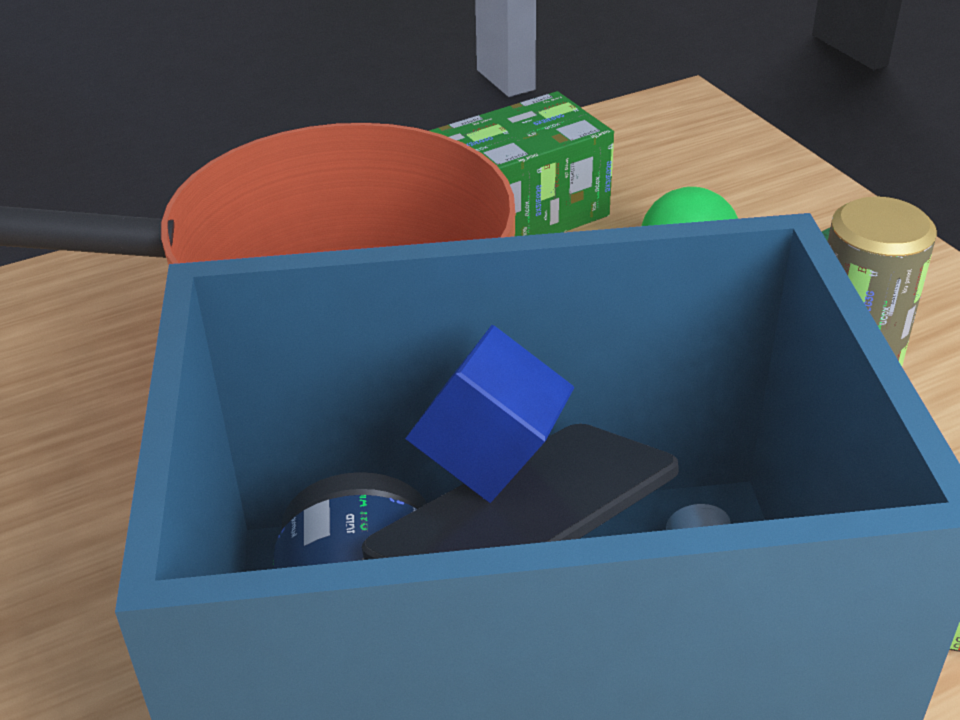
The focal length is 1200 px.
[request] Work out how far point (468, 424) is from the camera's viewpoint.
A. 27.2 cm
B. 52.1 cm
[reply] B
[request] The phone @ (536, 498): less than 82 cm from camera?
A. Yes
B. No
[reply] A
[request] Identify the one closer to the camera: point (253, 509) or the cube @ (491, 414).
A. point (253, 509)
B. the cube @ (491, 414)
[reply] B
